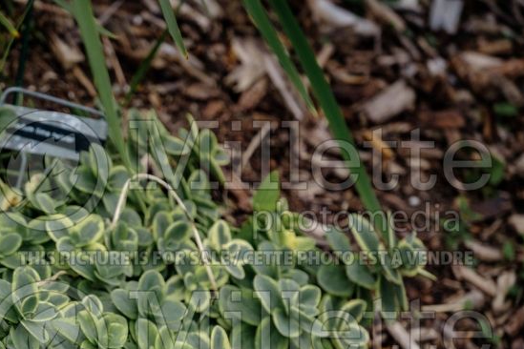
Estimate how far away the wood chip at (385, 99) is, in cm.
157.7
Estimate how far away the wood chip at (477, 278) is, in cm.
149.7
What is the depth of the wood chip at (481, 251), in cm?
151.8
